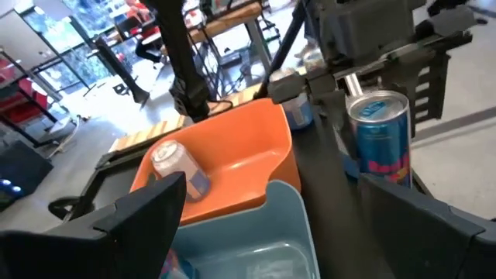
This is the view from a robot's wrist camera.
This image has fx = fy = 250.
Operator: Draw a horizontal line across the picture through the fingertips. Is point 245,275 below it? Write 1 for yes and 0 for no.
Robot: 1.
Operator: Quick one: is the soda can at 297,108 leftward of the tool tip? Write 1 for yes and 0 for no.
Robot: 0
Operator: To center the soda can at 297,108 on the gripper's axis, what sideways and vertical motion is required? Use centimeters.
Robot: The gripper should go 8 centimeters right and 5 centimeters down.
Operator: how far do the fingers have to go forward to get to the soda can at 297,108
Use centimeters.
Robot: About 40 centimeters, forward only.
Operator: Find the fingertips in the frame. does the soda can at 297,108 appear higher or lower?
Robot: In the frame, the soda can at 297,108 appears higher than the fingertips.
